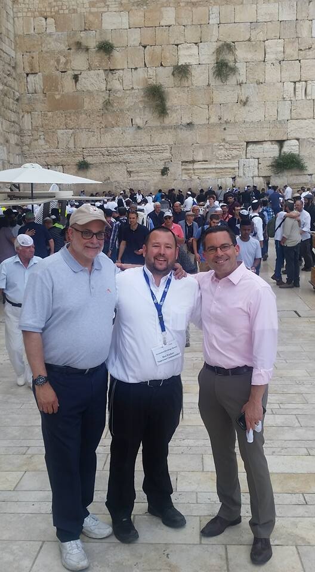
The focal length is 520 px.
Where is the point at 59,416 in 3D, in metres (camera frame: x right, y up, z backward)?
(-0.47, -0.63, -2.51)

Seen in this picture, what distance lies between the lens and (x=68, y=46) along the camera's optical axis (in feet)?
68.1

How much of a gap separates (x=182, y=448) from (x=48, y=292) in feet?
6.01

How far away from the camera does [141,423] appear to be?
268cm

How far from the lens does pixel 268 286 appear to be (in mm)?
2523

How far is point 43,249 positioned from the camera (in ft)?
27.2

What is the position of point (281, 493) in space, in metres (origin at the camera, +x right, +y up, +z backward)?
(0.73, -1.22, -3.10)

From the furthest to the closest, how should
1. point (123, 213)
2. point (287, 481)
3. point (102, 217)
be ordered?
point (123, 213) → point (287, 481) → point (102, 217)

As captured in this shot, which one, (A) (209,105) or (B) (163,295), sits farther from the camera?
(A) (209,105)

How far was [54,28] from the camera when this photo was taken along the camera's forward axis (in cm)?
2070

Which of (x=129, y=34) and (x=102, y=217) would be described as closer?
(x=102, y=217)

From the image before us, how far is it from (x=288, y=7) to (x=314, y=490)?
69.3 feet

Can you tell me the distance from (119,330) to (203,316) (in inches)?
17.1

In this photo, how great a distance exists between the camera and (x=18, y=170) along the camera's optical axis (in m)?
9.50

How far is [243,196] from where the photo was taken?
17.7 meters

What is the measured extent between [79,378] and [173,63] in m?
20.4

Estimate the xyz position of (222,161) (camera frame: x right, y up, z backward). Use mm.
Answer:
(2643, 5032, -21203)

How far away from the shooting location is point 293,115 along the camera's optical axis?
20781 mm

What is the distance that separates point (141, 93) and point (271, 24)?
221 inches

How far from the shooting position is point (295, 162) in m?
20.9

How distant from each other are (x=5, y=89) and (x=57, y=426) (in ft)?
64.9

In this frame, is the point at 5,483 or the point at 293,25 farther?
the point at 293,25

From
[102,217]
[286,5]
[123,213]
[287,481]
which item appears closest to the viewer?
[102,217]
